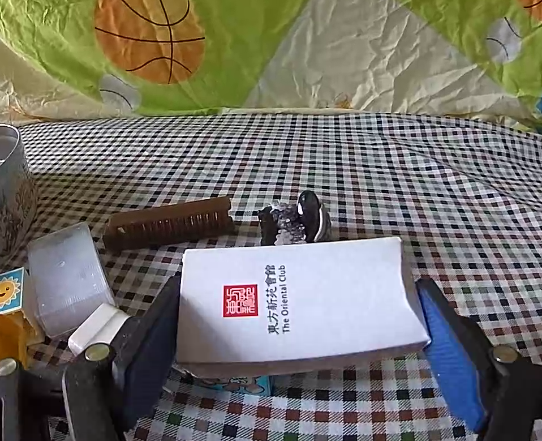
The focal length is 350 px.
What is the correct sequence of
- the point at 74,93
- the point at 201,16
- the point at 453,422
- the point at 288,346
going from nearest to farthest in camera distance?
the point at 288,346
the point at 453,422
the point at 201,16
the point at 74,93

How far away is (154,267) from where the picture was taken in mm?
232

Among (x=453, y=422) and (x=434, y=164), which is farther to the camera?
(x=434, y=164)

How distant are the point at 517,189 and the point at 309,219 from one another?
0.844 feet

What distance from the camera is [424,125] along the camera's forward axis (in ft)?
1.320

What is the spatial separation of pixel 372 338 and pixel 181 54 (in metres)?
0.423

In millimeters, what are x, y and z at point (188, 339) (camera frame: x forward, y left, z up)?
(99, 25, -36)

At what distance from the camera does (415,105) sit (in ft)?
1.410

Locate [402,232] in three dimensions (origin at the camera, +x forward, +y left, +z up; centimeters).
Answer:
(25.8, -10.2, -1.1)

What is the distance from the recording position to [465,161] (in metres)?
0.349

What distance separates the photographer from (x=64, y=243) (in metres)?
0.213

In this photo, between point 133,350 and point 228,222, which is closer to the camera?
point 133,350

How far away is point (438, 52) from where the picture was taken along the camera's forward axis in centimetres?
38.3

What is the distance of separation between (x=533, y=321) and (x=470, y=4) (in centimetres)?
39.8

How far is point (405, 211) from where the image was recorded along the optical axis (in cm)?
28.1

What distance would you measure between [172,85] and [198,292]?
1.326ft

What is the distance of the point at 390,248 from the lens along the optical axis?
111 mm

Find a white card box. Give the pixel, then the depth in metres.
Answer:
(296, 304), 0.104 metres
